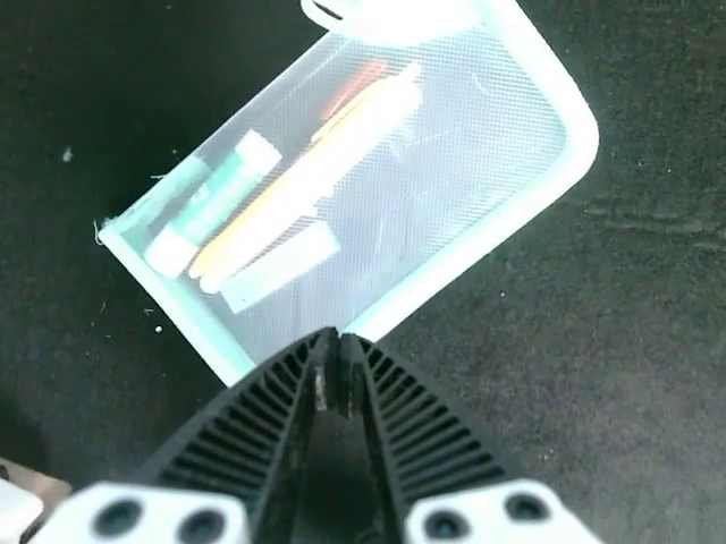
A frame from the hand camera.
- Using depth, how far is the spot at pixel (106, 224) from the spot at pixel (664, 302) in millimeters? Tell me briefly.
- Somewhere around 300 mm.
- Using depth, how far is the spot at pixel (107, 277) from the spot at pixel (500, 509) in millimeters? Tell me briefly.
- Somewhere around 267 mm.
- Using depth, how far is the spot at pixel (262, 527) from the spot at pixel (146, 226) in millimeters? Tell me briefly.
- Somewhere around 238 mm.
